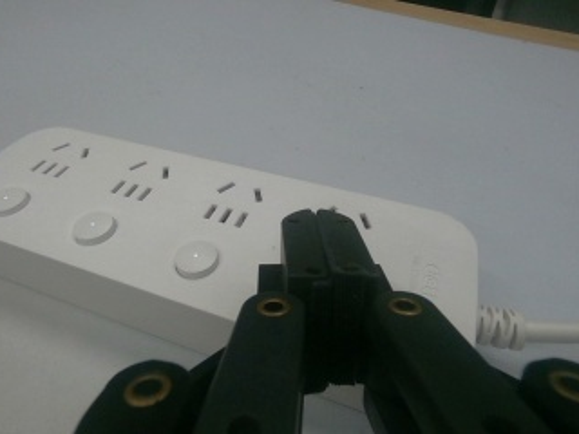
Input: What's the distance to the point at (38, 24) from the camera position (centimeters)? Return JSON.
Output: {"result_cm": 36.4}
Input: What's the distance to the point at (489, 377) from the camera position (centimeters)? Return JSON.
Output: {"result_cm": 5.6}
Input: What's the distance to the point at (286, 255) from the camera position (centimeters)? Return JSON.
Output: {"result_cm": 8.7}
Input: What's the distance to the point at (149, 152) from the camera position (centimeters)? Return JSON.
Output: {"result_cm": 17.6}
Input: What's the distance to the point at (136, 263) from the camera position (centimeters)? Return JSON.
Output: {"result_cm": 13.1}
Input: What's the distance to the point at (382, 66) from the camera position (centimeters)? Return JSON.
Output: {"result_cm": 31.0}
